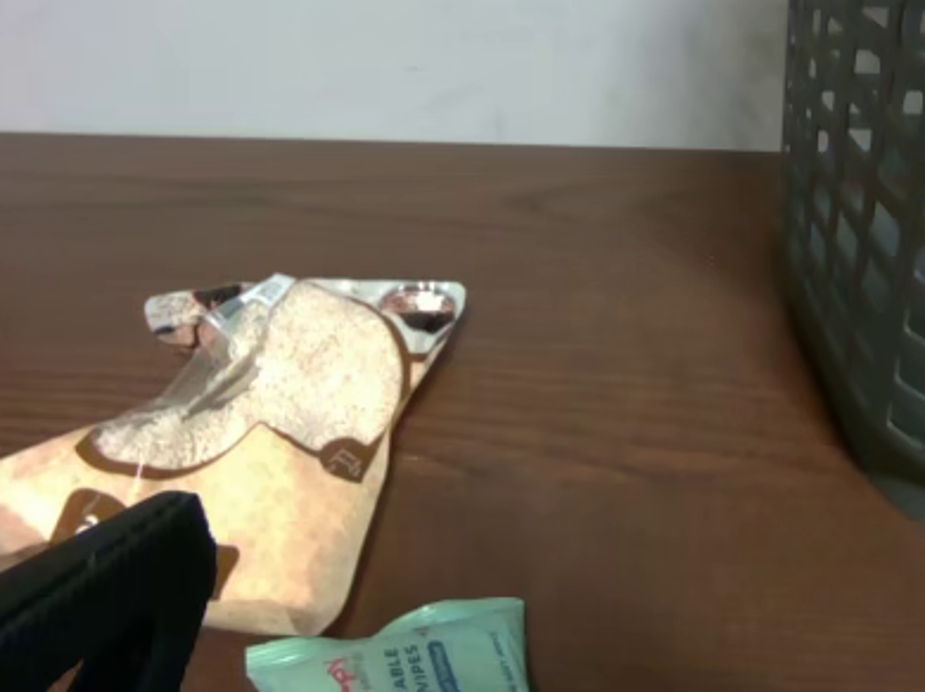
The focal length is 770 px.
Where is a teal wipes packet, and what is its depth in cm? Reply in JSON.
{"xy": [451, 648], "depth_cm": 22.7}
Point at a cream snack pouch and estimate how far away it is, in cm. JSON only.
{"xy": [262, 434], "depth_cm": 31.0}
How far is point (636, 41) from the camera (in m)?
0.57
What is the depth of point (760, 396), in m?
0.37
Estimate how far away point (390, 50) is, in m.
0.58
